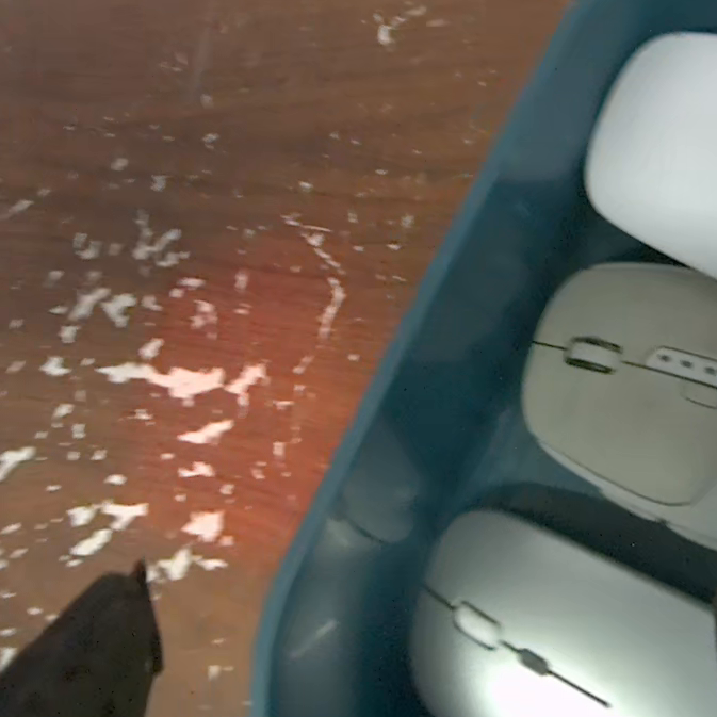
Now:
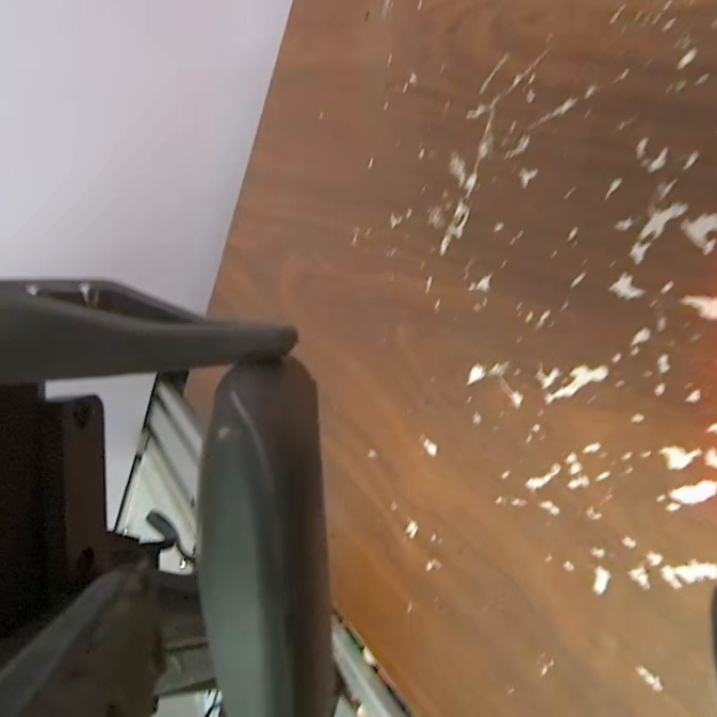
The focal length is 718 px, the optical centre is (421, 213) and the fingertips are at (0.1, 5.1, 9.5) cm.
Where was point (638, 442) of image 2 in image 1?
[52, 511]
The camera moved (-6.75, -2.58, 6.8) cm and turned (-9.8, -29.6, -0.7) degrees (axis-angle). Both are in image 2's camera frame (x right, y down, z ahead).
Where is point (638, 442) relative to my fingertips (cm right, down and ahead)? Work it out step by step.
Same point in image 1: (52, 511)
Lens distortion: small
Without the rotation = (52, 511) rotated by (9.8, 29.6, 0.7) degrees = (457, 348)
Parallax in x = 457 - 638 = -181 px
Pixels from centre = 457 - 421 = 36 px
Depth = (focal length * move right - pixels from centre * move ahead) / parallax = (718 * (-6.75) - 36 * 6.8) / (-181) = (-4846.5 - 244.8) / (-181) = -5091.3 / (-181) = 28.1 cm
Right of the camera ~ 8.5 cm
Down from the camera ~ 8.4 cm
From the fingertips = (right, down, depth) - fingertips = (8.5, 8.4, 28.1) - (0.1, 5.1, 9.5) = (8.4, 3.3, 18.6) cm
Between the fingers? no
